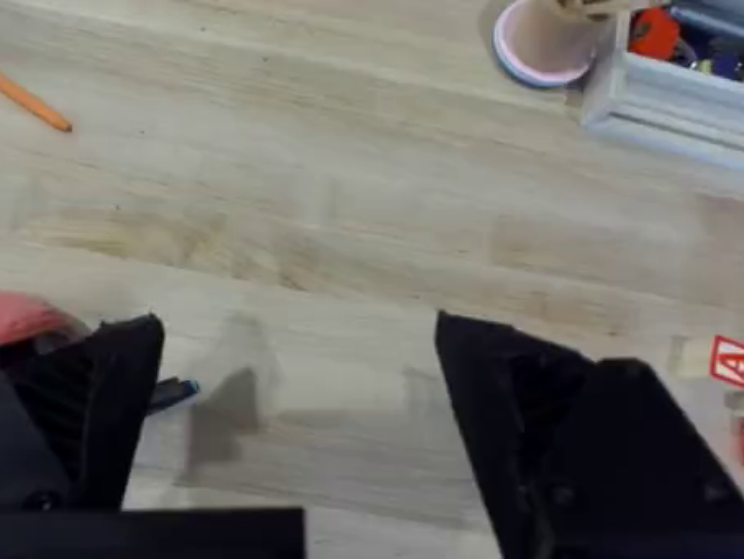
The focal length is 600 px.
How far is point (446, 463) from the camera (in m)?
0.39
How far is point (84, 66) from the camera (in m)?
0.44
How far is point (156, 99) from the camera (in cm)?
44.2
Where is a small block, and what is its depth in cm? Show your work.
Pixel: (731, 359)
Edges: (725, 382), (739, 341)
Size in pixels = √((739 - 725)² + (382 - 341)²) = 43 px
Physical size ≈ 3.0 cm
Depth = focal length × physical size / size in pixels = 600 × 3.0 / 43 = 41.9 cm
